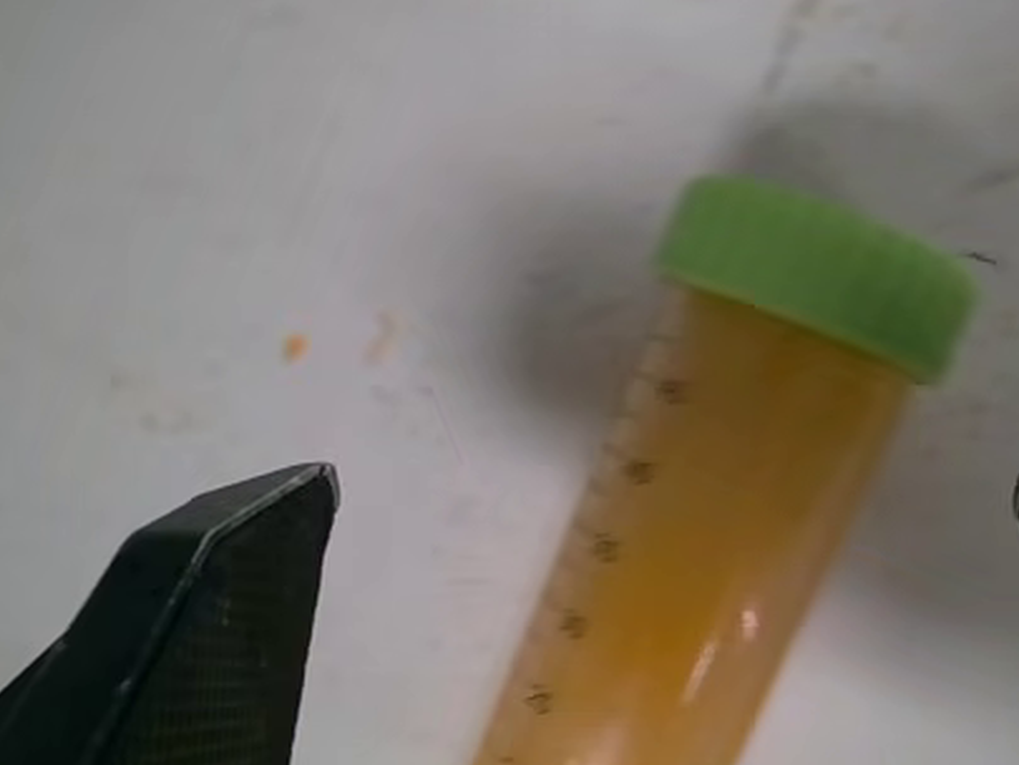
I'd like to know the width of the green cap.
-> 1.2 centimeters
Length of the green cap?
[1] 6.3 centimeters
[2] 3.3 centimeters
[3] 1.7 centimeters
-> [2]
